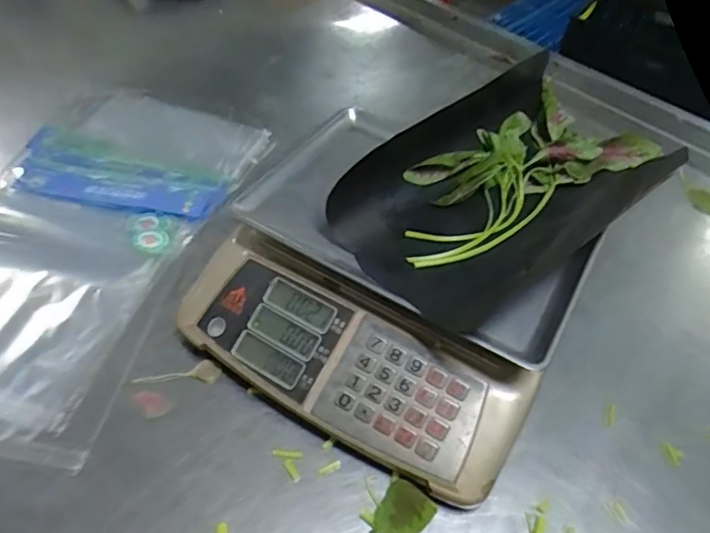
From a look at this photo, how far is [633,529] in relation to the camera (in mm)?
500

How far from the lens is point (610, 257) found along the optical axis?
2.335 ft

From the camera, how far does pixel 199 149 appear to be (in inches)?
31.47

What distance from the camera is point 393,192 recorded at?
59.6cm

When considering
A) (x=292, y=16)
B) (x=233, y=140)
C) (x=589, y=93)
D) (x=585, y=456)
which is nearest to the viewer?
(x=585, y=456)

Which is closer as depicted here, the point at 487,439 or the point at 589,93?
the point at 487,439

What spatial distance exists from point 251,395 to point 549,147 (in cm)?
42.5

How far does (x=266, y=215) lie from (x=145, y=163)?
11.22 inches

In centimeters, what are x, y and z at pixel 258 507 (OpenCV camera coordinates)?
(-8.3, 20.7, 48.5)

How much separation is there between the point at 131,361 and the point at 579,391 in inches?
18.05

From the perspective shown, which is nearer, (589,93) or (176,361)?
(176,361)

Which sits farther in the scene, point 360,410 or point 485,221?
point 485,221

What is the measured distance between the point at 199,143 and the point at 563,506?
2.102 ft

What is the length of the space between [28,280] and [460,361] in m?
0.468

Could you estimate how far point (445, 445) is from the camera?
1.607 ft

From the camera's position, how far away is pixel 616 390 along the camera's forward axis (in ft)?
1.943

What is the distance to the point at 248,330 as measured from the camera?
1.834 feet

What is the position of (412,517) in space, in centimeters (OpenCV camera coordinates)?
(4.7, 20.9, 47.0)

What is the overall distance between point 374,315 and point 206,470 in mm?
206

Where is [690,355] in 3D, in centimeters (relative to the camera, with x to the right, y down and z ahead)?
(37.7, 10.1, 63.6)

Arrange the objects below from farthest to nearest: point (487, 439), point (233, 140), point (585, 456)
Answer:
point (233, 140) → point (585, 456) → point (487, 439)

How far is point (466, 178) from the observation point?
0.593 meters

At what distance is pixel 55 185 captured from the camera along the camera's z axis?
28.14 inches
